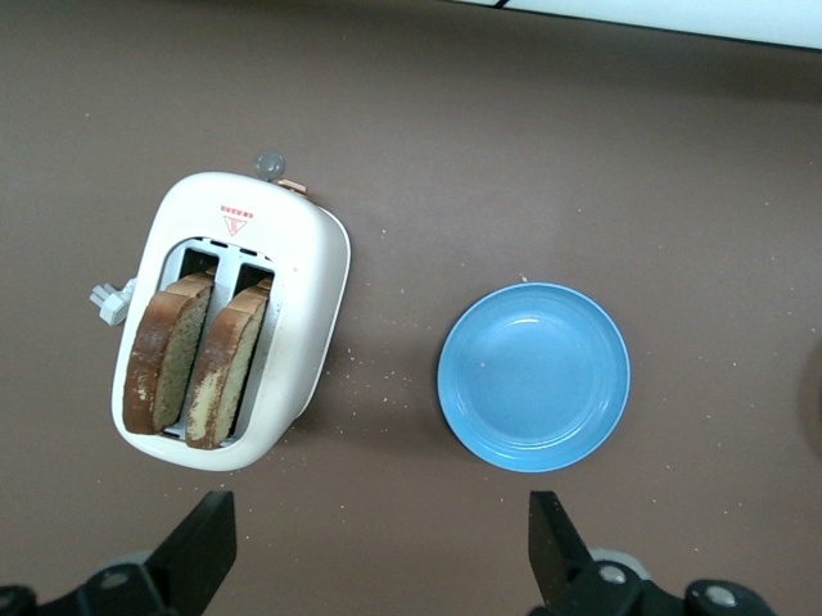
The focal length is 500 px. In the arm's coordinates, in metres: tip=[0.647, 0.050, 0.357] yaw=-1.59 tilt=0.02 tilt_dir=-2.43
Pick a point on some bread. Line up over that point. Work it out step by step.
Bread: at (222, 368)
Spot straight below the gripper: (400, 336)
Error right in the picture ≈ -0.103 m
Error up in the picture ≈ 0.016 m (measured in the arm's xy plane; from this camera angle, the point appears below the landing spot)
Picture right, in the arm's axes = (cos(yaw), sin(yaw)) = (cos(-1.59), sin(-1.59)) = (-0.019, -1.000)
Picture up, in the arm's axes = (-sin(yaw), cos(yaw)) = (1.000, -0.019)
Move = error right · picture right + error up · picture up = -0.103 · (-0.019, -1.000) + 0.016 · (1.000, -0.019) = (0.018, 0.103) m
Target = tip + move = (0.647, 0.050) + (0.018, 0.103) = (0.665, 0.153) m
Length of the move = √(0.018² + 0.103²) = 0.105 m
Lined up before the move (within 0.02 m)? 0.105 ≥ 0.02, so no
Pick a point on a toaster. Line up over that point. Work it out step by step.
Toaster: at (310, 276)
Spot straight below the gripper: (400, 336)
Error right in the picture ≈ -0.062 m
Error up in the picture ≈ 0.069 m
Picture right, in the arm's axes = (cos(yaw), sin(yaw)) = (cos(-1.59), sin(-1.59)) = (-0.019, -1.000)
Picture up, in the arm's axes = (-sin(yaw), cos(yaw)) = (1.000, -0.019)
Move = error right · picture right + error up · picture up = -0.062 · (-0.019, -1.000) + 0.069 · (1.000, -0.019) = (0.070, 0.061) m
Target = tip + move = (0.647, 0.050) + (0.070, 0.061) = (0.717, 0.111) m
Length of the move = √(0.070² + 0.061²) = 0.093 m
Lined up before the move (within 0.02 m)? 0.093 ≥ 0.02, so no
